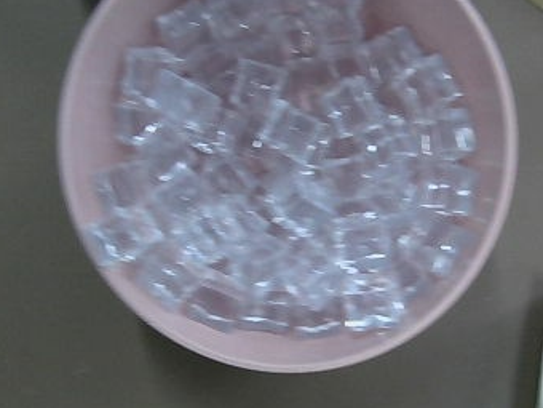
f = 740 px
### Guess how far the spot at pixel x=11, y=34 is from the lens. Answer in a sentence.
Its depth is about 17.7 inches.

### Find the depth of the spot at pixel x=534, y=74. Tell me briefly.
Somewhere near 15.9 inches.

### Quick check: how far is the spot at pixel x=500, y=4 from the spot at pixel x=534, y=74? Tell me briefly.
Estimated: 1.7 inches.

### What's the camera's distance to the spot at pixel x=444, y=170? Tell me briefly.
Looks like 12.7 inches.

### Depth estimate for the spot at pixel x=500, y=4, please. Answer in a sentence.
Its depth is about 16.1 inches.

### Is distance camera to the spot at pixel x=96, y=58 smaller than 6 inches?
No.

### What depth would a depth sensor at the camera report for the spot at pixel x=64, y=391? Tell me briefly.
Roughly 17.0 inches from the viewpoint.

